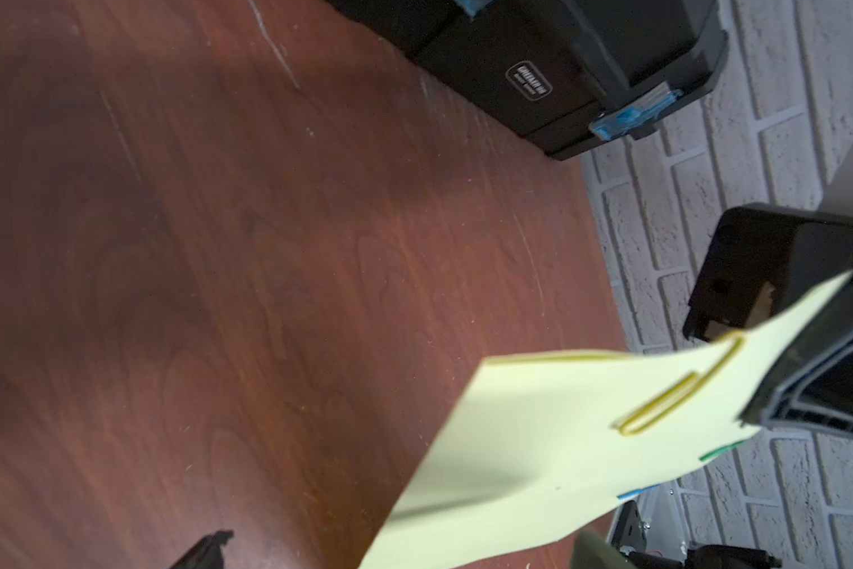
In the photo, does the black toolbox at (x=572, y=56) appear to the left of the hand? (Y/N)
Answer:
N
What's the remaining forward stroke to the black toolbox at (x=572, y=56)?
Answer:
approximately 299 millimetres
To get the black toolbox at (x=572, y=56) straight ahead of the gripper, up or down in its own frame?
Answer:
up
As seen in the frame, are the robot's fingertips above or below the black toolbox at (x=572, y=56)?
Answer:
below
